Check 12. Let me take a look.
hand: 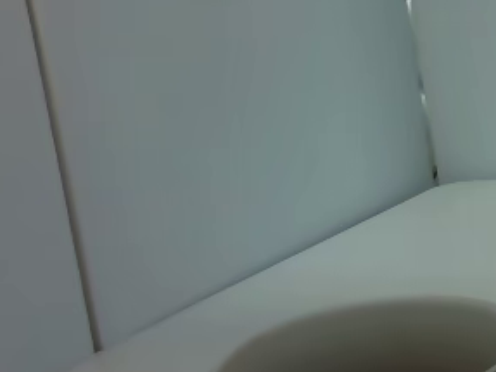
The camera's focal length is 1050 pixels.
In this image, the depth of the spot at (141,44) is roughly 24.9 inches.
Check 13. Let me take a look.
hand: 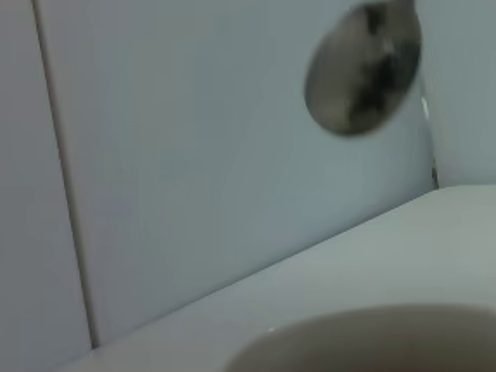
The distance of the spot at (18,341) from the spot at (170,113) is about 6.5 inches.
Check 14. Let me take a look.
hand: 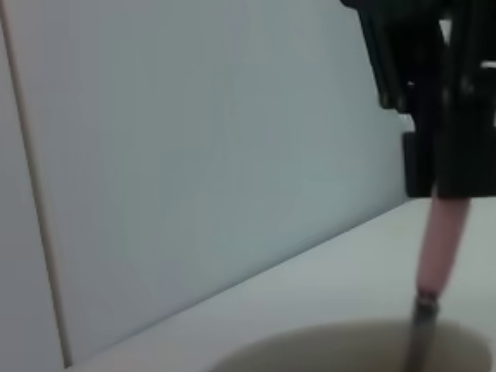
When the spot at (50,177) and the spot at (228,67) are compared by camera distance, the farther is the spot at (228,67).
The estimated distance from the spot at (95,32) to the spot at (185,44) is 3.0 inches.
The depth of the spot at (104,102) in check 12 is 24.1 inches.
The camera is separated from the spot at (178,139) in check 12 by 25.9 inches.
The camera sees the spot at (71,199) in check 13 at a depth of 23.4 inches.
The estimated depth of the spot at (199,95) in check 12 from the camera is 26.4 inches.
